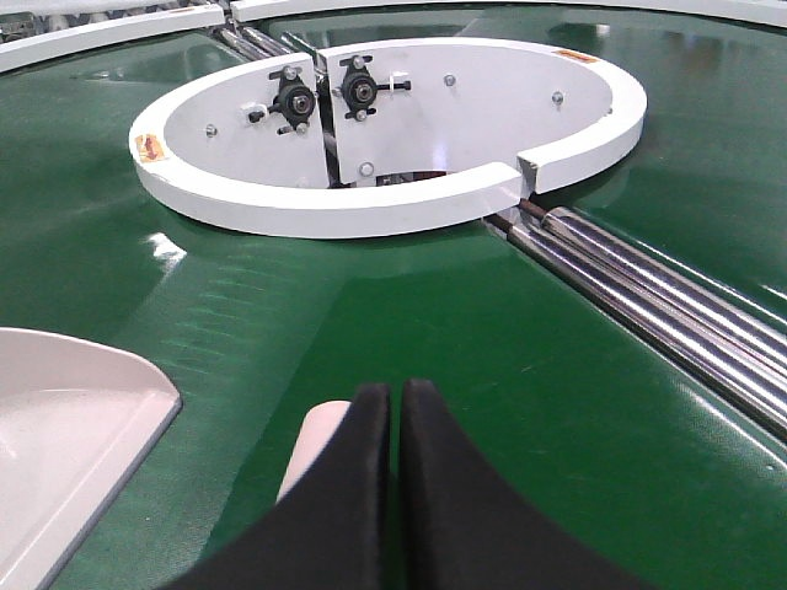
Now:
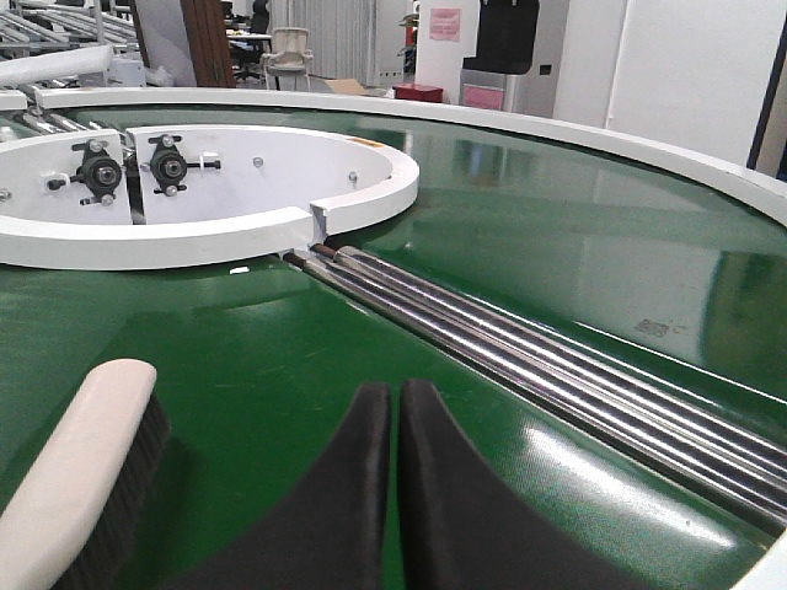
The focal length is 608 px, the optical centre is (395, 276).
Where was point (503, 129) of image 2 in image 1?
[746, 20]
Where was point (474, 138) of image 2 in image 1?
[705, 31]
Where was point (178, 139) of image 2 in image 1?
[369, 59]
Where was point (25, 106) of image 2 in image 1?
[222, 20]
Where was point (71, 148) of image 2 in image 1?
[268, 76]
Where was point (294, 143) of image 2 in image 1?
[491, 57]
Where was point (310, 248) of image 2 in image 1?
[515, 207]
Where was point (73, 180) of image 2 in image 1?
[270, 110]
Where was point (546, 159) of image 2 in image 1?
out of view
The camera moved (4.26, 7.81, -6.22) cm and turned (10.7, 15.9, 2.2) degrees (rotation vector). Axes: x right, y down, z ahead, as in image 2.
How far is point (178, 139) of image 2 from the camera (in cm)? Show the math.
Match in image 1: (369, 59)
Lens distortion: small
Without the rotation = (369, 59) rotated by (-10.7, -15.9, -2.2) degrees = (192, 177)
Parallax in y = 177 - 139 = 38 px
Pixels from centre = 177 - 276 = -99 px
Depth = (focal length * move down - pixels from centre * move ahead) / parallax = (608 * 7.81 - (-99) * (-6.22)) / 38 = (4748.48 - 615.78) / 38 = 4132.7 / 38 = 108.8 cm
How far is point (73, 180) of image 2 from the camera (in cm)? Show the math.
Match in image 1: (270, 110)
Lens distortion: small
Without the rotation = (270, 110) rotated by (-10.7, -15.9, -2.2) degrees = (81, 226)
Parallax in y = 226 - 180 = 46 px
Pixels from centre = 226 - 276 = -50 px
Depth = (focal length * move down - pixels from centre * move ahead) / parallax = (608 * 7.81 - (-50) * (-6.22)) / 46 = (4748.48 - 311) / 46 = 4437.48 / 46 = 96.5 cm
